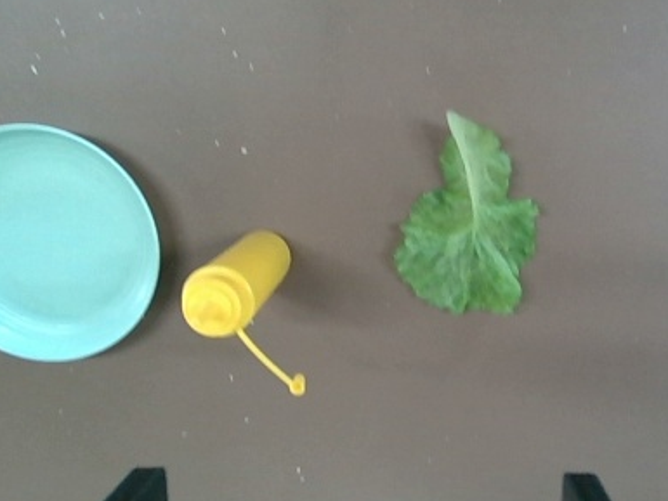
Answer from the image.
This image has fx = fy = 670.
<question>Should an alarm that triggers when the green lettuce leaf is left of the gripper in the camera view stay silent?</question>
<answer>Yes.</answer>
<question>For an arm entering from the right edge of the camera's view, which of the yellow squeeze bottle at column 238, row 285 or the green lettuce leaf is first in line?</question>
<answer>The green lettuce leaf.</answer>
